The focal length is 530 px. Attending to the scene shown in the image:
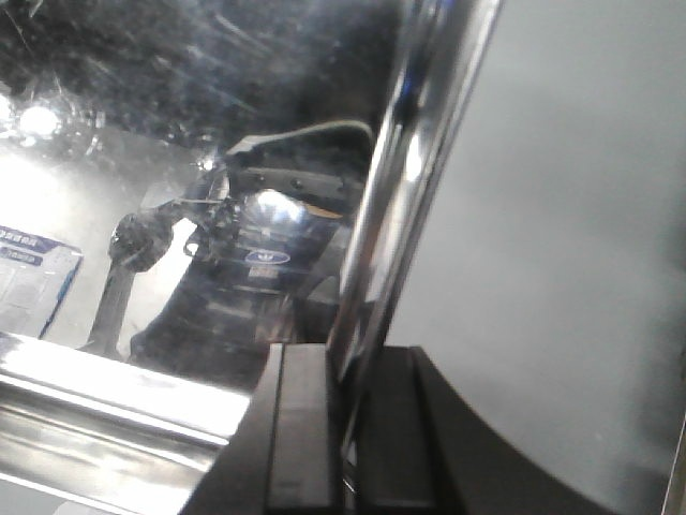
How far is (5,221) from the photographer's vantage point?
0.600 feet

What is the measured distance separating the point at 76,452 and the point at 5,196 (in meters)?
0.095

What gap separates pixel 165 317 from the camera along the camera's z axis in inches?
7.21

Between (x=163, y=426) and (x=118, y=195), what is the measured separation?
3.33 inches

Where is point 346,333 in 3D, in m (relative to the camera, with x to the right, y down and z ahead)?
(0.001, 0.019, 0.109)

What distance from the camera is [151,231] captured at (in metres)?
0.177

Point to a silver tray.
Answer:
[162,129]

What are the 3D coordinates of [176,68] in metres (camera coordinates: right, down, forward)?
(-0.052, -0.054, 0.167)

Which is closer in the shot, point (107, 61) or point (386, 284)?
point (386, 284)

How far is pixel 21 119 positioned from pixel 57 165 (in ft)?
0.063

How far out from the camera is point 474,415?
8.6 centimetres

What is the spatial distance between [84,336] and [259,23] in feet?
0.406

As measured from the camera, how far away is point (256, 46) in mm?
161

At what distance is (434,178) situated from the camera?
0.651ft

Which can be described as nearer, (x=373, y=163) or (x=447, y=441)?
(x=447, y=441)

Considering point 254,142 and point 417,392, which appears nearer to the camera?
point 417,392

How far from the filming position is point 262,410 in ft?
0.301

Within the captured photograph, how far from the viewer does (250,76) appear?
0.534 feet
